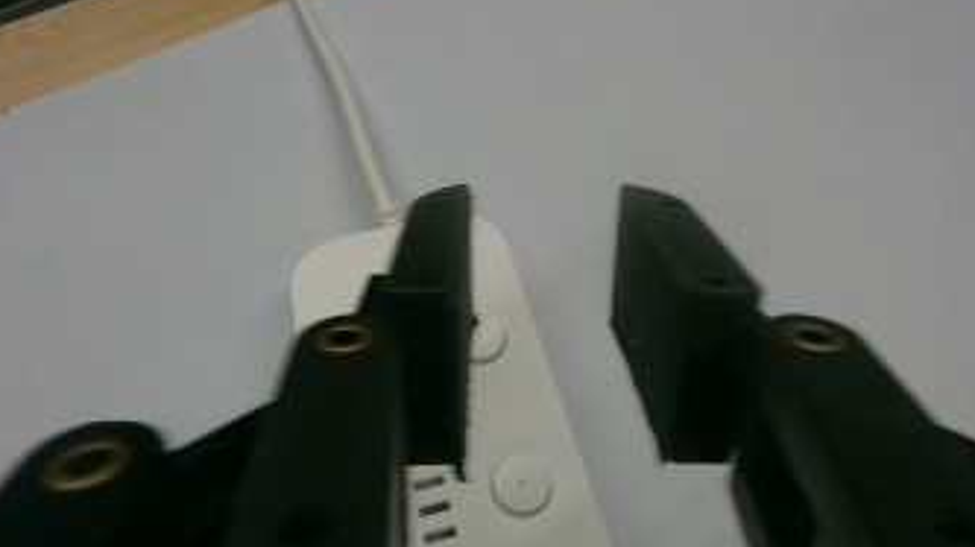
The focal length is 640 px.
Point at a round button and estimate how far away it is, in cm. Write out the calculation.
Pixel: (525, 475)
Endpoints: (522, 457), (522, 516)
Span in the image = 516 − 457 = 59 px
Real span ≈ 1.4 cm
Distance from the camera = focal length × real span / span in the image = 640 × 1.4 / 59 = 15.2 cm
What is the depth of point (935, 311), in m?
0.221
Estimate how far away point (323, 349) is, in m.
0.076
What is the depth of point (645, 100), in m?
0.279
